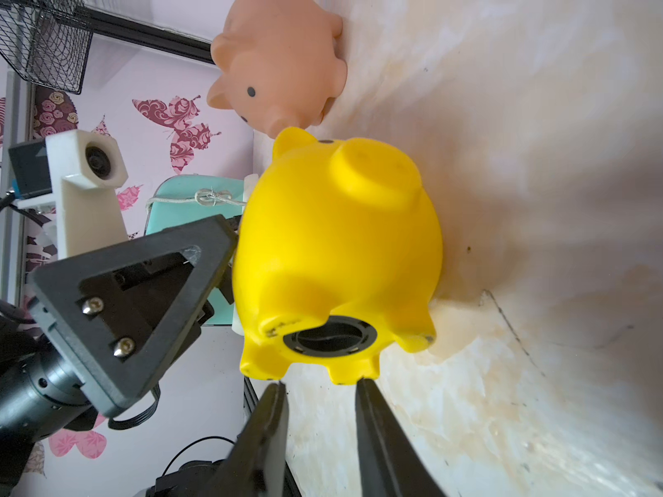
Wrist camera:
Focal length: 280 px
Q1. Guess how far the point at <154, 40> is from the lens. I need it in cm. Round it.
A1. 58

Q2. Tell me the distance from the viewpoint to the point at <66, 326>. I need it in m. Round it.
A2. 0.11

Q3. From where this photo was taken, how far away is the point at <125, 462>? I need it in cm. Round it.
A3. 59

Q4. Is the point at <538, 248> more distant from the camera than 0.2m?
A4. no

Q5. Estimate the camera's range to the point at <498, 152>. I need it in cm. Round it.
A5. 12

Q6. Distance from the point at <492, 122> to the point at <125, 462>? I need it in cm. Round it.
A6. 84

